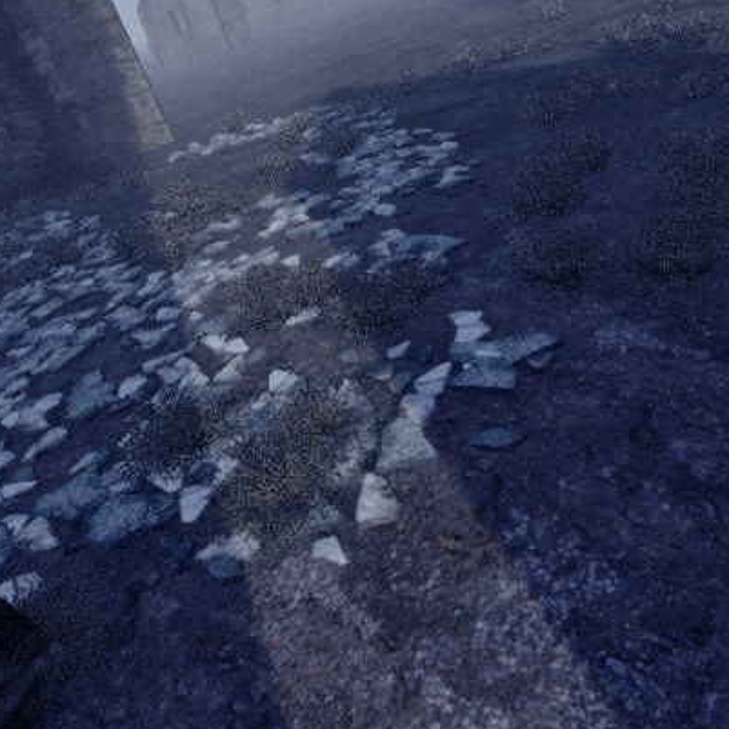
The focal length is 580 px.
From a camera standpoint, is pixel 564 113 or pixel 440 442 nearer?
pixel 440 442

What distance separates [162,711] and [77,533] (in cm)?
204

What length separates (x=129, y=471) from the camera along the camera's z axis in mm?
4857

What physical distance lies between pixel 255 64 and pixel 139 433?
3743 centimetres

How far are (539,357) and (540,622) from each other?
2508mm

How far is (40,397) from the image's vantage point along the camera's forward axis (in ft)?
23.9

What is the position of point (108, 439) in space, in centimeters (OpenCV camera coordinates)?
(-262, 81, 609)

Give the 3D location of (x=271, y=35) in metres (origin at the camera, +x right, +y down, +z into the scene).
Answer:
(-8.33, -29.80, 58.36)

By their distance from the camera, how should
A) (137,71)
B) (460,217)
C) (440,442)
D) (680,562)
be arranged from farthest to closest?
(137,71) > (460,217) > (440,442) > (680,562)

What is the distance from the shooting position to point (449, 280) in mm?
6817

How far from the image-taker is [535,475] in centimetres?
396

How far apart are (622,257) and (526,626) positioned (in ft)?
14.5

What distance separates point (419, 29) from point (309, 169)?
64.2 ft

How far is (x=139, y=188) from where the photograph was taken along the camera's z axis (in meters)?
16.5

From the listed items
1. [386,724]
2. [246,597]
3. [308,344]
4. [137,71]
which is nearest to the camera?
[386,724]

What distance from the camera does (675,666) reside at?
265cm

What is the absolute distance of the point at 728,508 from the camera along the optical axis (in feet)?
10.8

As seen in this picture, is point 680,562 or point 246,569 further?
point 246,569

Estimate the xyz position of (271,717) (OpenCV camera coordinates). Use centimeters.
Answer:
(-51, 197, 305)

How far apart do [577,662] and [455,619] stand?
71 cm

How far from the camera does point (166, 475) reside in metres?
5.11

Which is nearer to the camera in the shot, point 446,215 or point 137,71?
point 446,215

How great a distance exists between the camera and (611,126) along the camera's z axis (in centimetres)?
973
